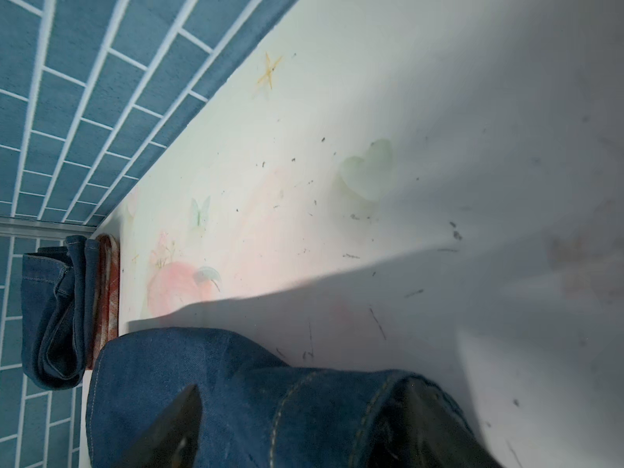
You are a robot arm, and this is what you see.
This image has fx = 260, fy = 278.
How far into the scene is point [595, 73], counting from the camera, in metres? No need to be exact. around 0.11 metres
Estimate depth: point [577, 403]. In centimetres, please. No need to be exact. around 10 centimetres
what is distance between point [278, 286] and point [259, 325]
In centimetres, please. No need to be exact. around 4 centimetres
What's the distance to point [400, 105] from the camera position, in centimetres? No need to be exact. around 15 centimetres
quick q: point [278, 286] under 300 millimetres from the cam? yes
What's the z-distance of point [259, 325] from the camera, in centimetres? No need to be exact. around 20 centimetres
